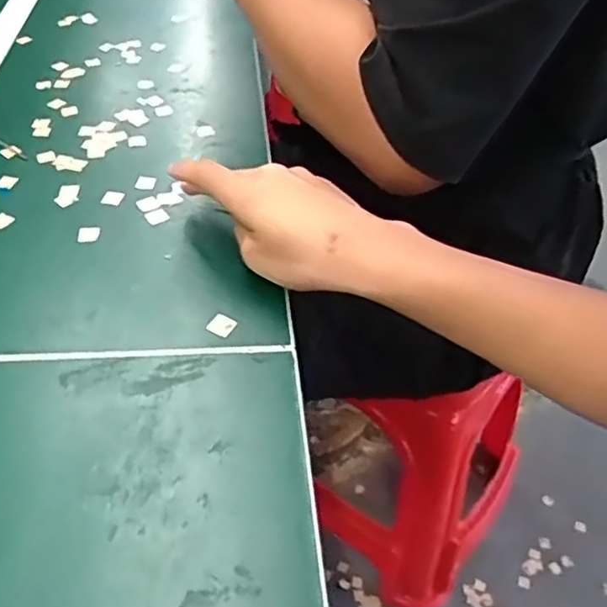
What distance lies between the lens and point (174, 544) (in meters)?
0.319

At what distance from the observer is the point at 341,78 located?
43.4 centimetres

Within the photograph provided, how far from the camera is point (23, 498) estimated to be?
330mm

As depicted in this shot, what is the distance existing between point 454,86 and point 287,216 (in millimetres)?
134

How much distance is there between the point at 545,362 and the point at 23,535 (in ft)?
1.021

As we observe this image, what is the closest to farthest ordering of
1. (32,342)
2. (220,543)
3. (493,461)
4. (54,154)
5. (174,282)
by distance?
(220,543) < (32,342) < (174,282) < (54,154) < (493,461)

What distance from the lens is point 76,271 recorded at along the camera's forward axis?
0.448m

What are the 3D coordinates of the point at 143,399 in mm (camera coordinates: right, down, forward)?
(-95, 56, 374)

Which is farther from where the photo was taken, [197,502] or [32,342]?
[32,342]

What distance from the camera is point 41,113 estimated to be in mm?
601

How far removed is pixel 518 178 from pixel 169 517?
0.442 m

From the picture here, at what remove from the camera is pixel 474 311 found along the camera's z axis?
40.6 cm

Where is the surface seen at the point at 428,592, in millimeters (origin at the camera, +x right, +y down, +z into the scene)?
(175, 418, 1013)

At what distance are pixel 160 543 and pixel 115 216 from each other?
0.265 metres

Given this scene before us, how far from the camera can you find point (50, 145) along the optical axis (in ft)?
1.837

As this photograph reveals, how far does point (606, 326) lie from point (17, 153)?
0.483 metres

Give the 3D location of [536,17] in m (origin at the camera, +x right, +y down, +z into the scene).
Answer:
(0.138, -0.173, 0.394)

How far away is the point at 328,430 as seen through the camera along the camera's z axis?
1216mm

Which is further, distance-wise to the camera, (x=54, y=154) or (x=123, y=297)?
(x=54, y=154)

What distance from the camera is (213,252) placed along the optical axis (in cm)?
46.5

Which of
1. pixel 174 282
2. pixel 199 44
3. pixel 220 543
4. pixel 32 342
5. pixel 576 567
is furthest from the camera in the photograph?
pixel 576 567

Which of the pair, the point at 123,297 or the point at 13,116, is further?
the point at 13,116

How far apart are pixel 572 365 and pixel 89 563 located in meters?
0.293
